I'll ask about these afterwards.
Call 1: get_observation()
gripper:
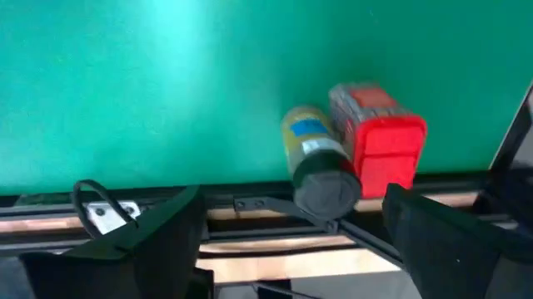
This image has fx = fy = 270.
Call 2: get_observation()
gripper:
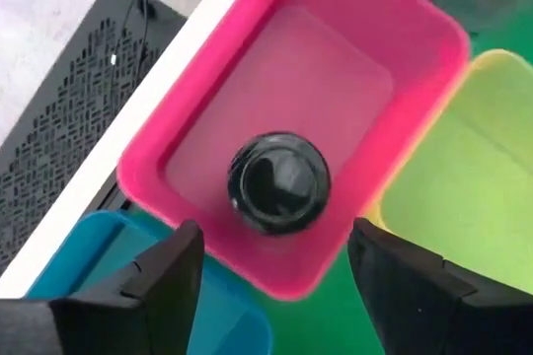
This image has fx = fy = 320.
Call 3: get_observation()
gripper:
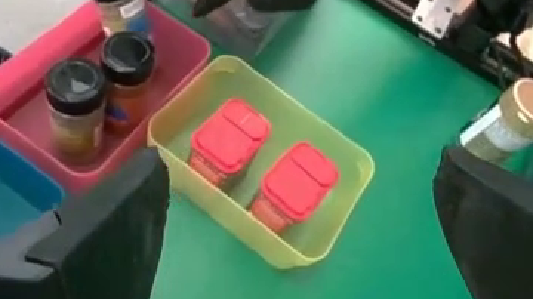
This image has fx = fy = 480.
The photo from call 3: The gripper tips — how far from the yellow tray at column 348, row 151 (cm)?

approx. 36.6 cm

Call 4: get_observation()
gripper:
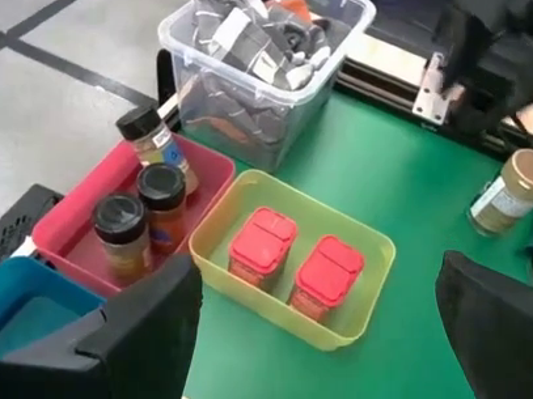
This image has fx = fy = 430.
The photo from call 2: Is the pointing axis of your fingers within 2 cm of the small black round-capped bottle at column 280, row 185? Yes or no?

yes

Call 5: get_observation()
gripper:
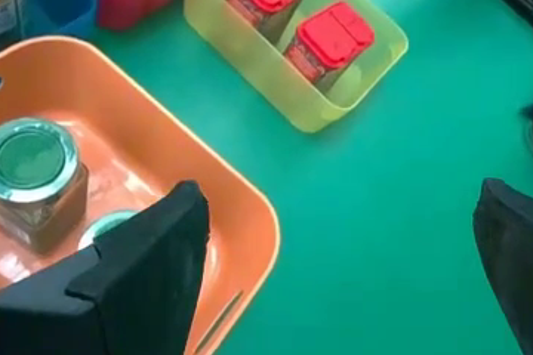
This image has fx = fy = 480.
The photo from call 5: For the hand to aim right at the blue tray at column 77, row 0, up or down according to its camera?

up

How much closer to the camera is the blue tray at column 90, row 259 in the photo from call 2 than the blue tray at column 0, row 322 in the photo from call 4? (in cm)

16.4 cm

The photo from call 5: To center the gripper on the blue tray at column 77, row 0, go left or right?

left

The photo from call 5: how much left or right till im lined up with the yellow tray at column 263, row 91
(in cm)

left by 4.0 cm

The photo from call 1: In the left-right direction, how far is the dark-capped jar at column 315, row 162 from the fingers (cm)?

right by 2.0 cm

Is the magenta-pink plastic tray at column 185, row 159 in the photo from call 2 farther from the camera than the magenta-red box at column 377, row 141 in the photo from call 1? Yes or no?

yes

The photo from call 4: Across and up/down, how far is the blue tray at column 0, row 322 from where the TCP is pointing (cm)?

left by 26.8 cm and down by 18.2 cm

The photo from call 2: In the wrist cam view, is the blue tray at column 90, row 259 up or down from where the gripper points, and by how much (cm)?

down by 7.3 cm

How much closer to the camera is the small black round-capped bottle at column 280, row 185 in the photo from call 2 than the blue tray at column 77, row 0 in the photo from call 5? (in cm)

22.2 cm

